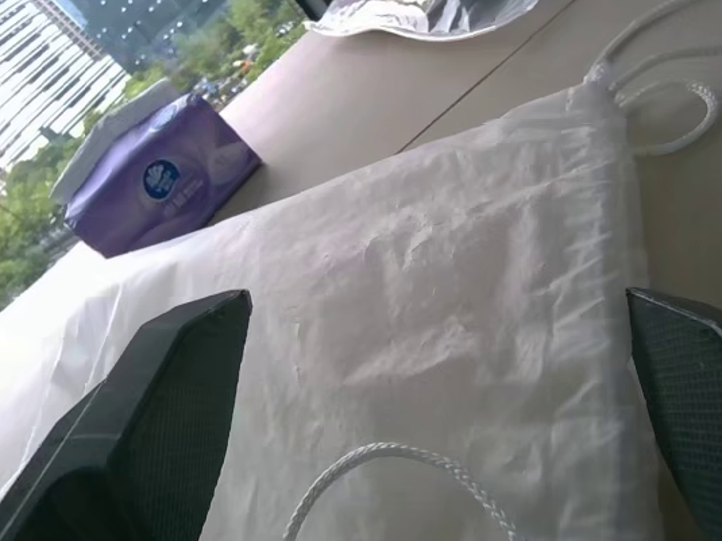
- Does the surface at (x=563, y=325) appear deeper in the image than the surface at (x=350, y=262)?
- no
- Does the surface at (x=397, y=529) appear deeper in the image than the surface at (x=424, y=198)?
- no
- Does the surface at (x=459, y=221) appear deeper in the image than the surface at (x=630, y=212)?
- yes
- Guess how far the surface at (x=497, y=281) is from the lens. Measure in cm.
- 12.1 cm
